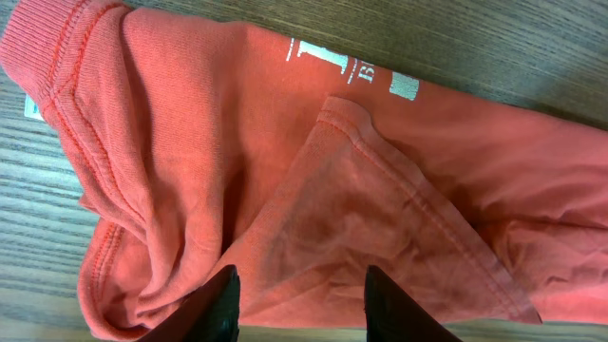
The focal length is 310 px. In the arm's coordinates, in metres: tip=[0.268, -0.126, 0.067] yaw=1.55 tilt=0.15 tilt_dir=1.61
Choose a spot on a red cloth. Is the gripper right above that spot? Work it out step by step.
Red cloth: pixel (273, 158)
Going straight down, the gripper lands at: (285, 192)
Offset right in the picture ≈ -0.004 m
Offset up in the picture ≈ 0.012 m
Picture right, in the arm's axes = (cos(yaw), sin(yaw)) = (cos(1.55), sin(1.55)) = (0.021, 1.000)
Picture up, in the arm's axes = (-sin(yaw), cos(yaw)) = (-1.000, 0.021)
Move = offset right × picture right + offset up × picture up = -0.004 × (0.021, 1.000) + 0.012 × (-1.000, 0.021) = (-0.012, -0.004) m
Target = tip + move = (0.268, -0.126) + (-0.012, -0.004) = (0.256, -0.130) m
Distance to move = √((-0.012)² + (-0.004)²) = 0.013 m
Lined up (within 0.02 m)? 0.013 < 0.02, so yes
